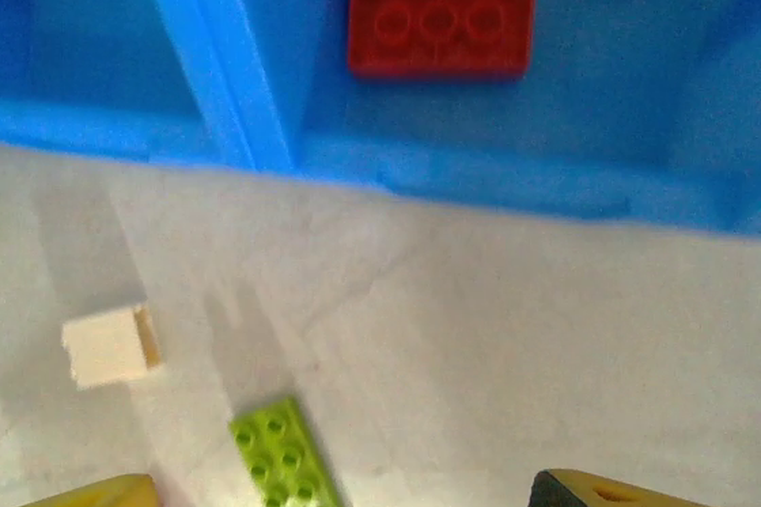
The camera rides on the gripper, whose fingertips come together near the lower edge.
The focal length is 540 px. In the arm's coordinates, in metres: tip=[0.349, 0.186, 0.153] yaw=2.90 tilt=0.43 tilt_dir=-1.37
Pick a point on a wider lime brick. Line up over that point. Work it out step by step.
Wider lime brick: at (288, 468)
Going straight down, the gripper lands at: (405, 358)
Gap right in the picture ~ -0.049 m
Gap up in the picture ~ -0.047 m
Picture right, in the arm's axes = (cos(yaw), sin(yaw)) = (cos(2.90), sin(2.90)) = (-0.971, 0.239)
Picture up, in the arm's axes = (-sin(yaw), cos(yaw)) = (-0.239, -0.971)
Move = gap right * picture right + gap up * picture up = -0.049 * (-0.971, 0.239) + (-0.047) * (-0.239, -0.971) = (0.059, 0.034) m
Target = tip + move = (0.349, 0.186) + (0.059, 0.034) = (0.408, 0.220) m
Length of the move = sqrt(0.059**2 + 0.034**2) = 0.068 m
Lined up before moving (within 0.02 m)? 0.068 >= 0.02, so no
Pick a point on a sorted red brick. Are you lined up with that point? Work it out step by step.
Sorted red brick: at (440, 25)
Going straight down, the gripper lands at: (405, 358)
Gap right in the picture ~ 0.015 m
Gap up in the picture ~ 0.126 m
Picture right, in the arm's axes = (cos(yaw), sin(yaw)) = (cos(2.90), sin(2.90)) = (-0.971, 0.239)
Picture up, in the arm's axes = (-sin(yaw), cos(yaw)) = (-0.239, -0.971)
Move = gap right * picture right + gap up * picture up = 0.015 * (-0.971, 0.239) + 0.126 * (-0.239, -0.971) = (-0.045, -0.119) m
Target = tip + move = (0.349, 0.186) + (-0.045, -0.119) = (0.304, 0.067) m
Length of the move = sqrt((-0.045)**2 + (-0.119)**2) = 0.127 m
Lined up (within 0.02 m)? 0.127 >= 0.02, so no
